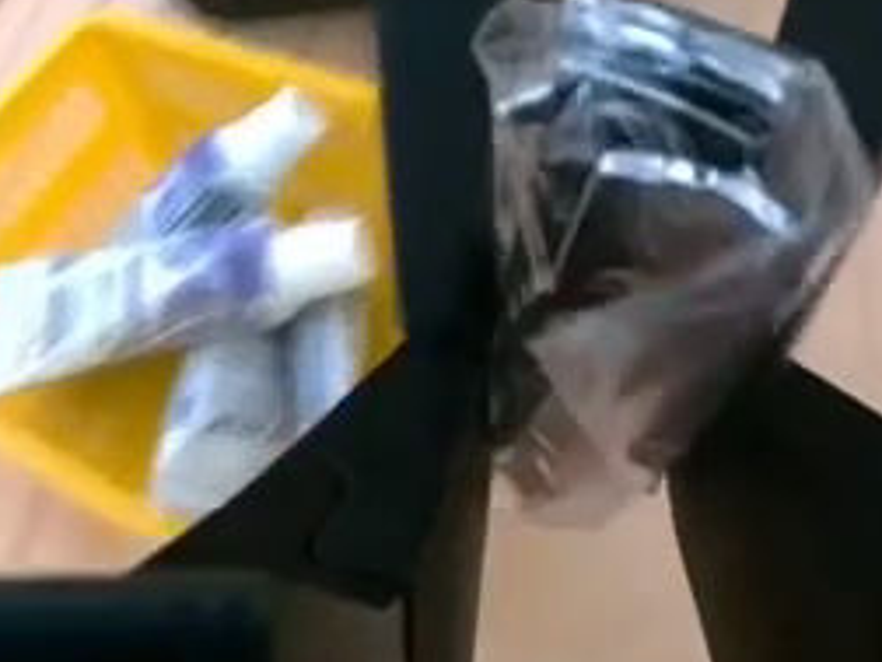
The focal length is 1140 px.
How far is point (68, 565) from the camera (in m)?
0.272
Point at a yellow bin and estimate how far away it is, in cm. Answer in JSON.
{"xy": [141, 82], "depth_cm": 32.2}
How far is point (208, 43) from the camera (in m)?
0.298
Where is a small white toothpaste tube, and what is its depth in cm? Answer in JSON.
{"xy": [89, 309], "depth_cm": 26.7}
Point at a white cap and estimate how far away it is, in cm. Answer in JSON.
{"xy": [267, 138], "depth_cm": 27.7}
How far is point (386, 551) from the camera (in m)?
0.063
